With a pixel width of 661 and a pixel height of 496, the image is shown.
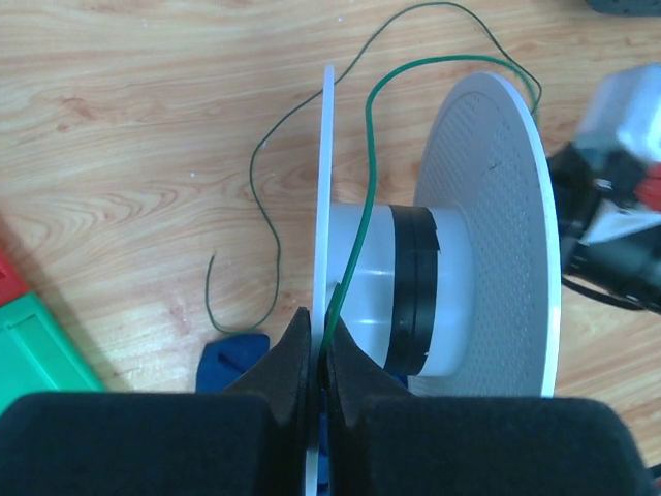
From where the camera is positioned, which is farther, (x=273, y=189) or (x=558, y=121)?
(x=558, y=121)

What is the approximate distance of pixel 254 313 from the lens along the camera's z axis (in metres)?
0.379

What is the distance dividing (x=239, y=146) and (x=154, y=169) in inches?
2.77

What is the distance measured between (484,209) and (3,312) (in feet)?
1.022

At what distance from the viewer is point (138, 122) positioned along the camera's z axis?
35.0 cm

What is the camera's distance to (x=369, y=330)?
18.0 cm

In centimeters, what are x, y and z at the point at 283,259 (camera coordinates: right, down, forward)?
(-4.0, 1.0, 38.2)

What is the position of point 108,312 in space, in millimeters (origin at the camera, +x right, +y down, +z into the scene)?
(-178, 52, 353)

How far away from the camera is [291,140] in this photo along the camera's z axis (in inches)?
14.88

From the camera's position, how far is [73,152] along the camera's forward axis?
1.118 ft

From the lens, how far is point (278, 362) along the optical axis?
92 millimetres

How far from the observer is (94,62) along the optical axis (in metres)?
0.341

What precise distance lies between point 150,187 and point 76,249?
0.075 m

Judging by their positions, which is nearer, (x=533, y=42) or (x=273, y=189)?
(x=273, y=189)

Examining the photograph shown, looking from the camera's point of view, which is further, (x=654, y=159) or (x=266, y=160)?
(x=266, y=160)

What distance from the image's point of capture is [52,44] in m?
0.333

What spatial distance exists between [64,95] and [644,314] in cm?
58.1

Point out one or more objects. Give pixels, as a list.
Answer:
- dark band [415, 289]
- green wire [371, 176]
